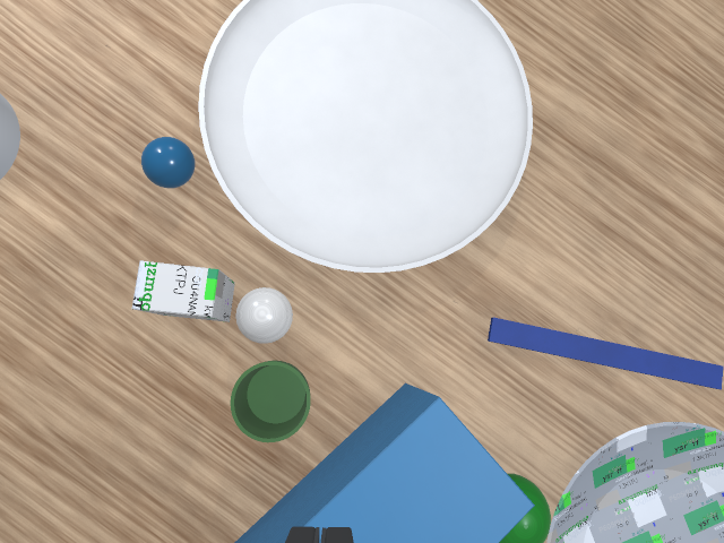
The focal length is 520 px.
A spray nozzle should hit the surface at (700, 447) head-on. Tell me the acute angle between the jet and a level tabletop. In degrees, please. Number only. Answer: 61
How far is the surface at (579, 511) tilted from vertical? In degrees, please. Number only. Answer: 63
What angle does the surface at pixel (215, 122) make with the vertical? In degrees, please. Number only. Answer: 53
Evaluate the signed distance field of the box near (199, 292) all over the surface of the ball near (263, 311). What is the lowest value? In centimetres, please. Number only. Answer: 0.7
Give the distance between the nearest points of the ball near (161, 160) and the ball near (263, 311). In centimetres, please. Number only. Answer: 10.2
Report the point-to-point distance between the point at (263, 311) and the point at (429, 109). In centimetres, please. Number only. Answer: 22.7
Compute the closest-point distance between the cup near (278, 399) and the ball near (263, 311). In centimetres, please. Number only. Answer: 1.3
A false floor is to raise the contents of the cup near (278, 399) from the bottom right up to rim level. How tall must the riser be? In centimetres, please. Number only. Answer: 5.7
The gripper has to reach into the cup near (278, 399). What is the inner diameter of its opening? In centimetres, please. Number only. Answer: 4.9
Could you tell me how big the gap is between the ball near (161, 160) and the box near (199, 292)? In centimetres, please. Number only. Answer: 6.7
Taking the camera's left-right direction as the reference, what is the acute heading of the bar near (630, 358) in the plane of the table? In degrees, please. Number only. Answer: 11
